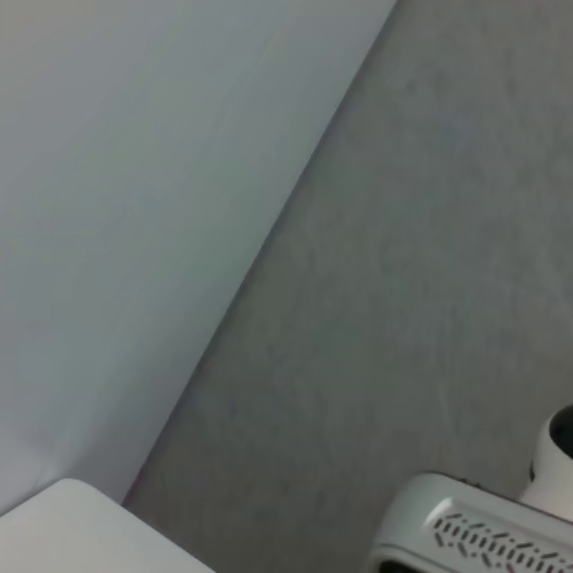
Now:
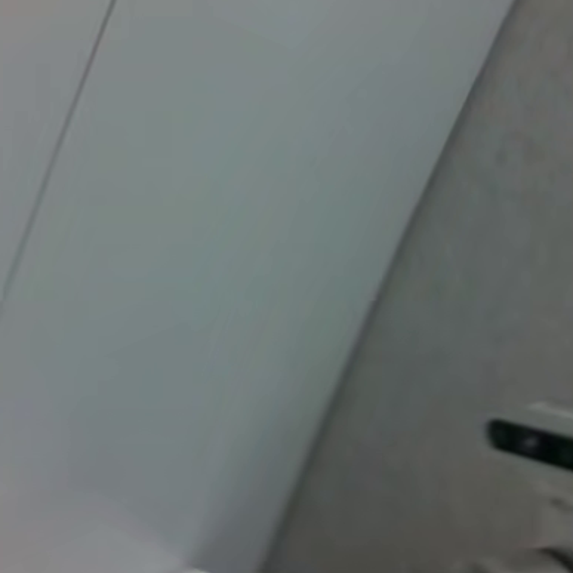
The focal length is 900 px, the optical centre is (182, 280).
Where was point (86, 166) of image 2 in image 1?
out of view
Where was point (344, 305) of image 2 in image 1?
[244, 226]
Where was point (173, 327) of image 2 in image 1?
[61, 245]
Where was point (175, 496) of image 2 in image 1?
[56, 412]
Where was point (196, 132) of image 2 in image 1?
[93, 39]
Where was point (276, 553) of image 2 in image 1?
[160, 462]
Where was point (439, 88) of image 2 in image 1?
[357, 9]
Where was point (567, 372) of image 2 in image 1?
[453, 305]
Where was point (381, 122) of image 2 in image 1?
[295, 41]
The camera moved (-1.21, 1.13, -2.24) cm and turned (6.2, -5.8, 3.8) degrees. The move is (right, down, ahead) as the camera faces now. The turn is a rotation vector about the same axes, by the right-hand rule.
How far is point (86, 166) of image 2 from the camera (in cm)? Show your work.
Match in image 1: out of view, so can't triangulate
Depth ~ 41.3 cm
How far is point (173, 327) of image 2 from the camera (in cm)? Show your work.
Match in image 1: (61, 245)
Lens distortion: small
With the camera's turn undone = (61, 245) rotated by (-6.2, 5.8, -3.8) degrees = (154, 347)
Shift in y = 347 - 327 = 20 px
Pixels from centre = 347 - 280 = 67 px
Depth = (focal length * move down - pixels from centre * move ahead) / shift = (900 * 1.13 - 67 * (-2.24)) / 20 = (1017 - (-150.08)) / 20 = 1167.08 / 20 = 58.4 cm
